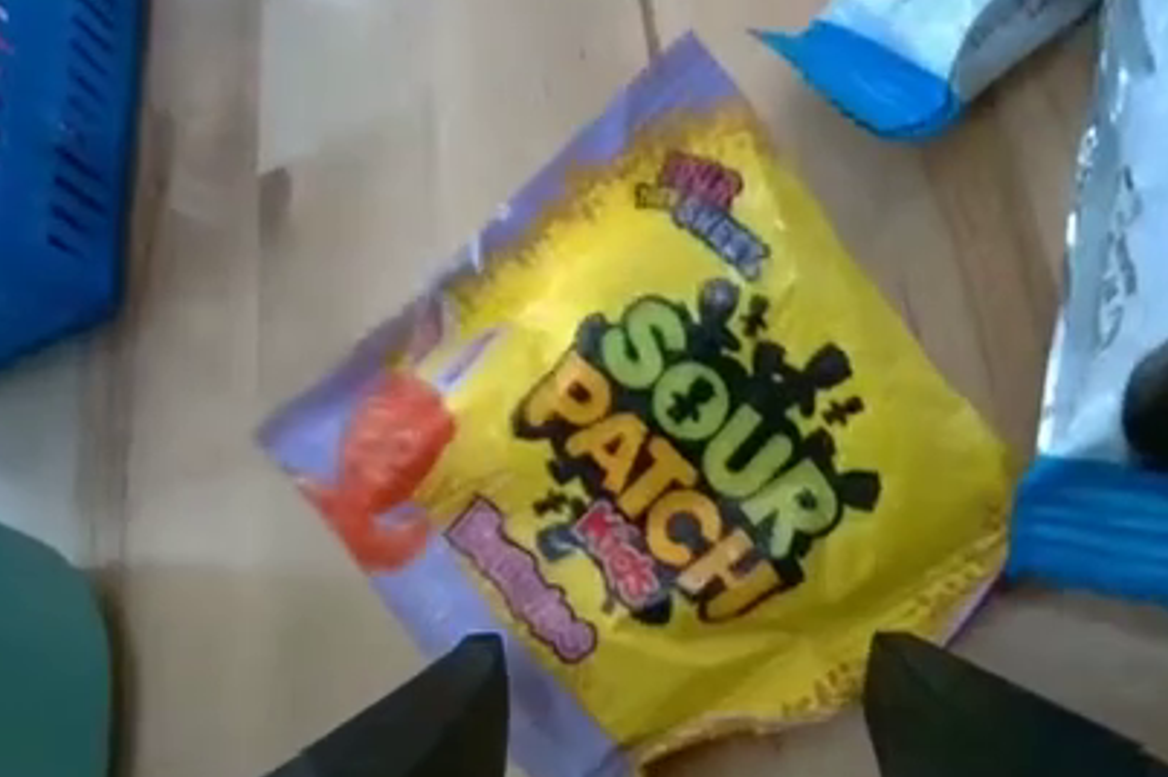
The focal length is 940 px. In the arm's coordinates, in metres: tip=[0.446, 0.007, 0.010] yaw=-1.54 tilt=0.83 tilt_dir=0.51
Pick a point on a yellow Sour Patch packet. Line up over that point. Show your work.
Yellow Sour Patch packet: pixel (670, 488)
Where the gripper would land: (695, 674)
Error right in the picture ≈ 0.002 m
Error up in the picture ≈ 0.021 m
Picture right, in the arm's axes = (cos(yaw), sin(yaw)) = (cos(-1.54), sin(-1.54)) = (0.031, -1.000)
Picture up, in the arm's axes = (-sin(yaw), cos(yaw)) = (1.000, 0.031)
Move = error right * picture right + error up * picture up = 0.002 * (0.031, -1.000) + 0.021 * (1.000, 0.031) = (0.021, -0.001) m
New position = tip + move = (0.446, 0.007) + (0.021, -0.001) = (0.467, 0.006) m
Distance to move = sqrt(0.021^2 + (-0.001)^2) = 0.021 m
Lined up before the move (within 0.02 m)? 0.021 >= 0.02, so no
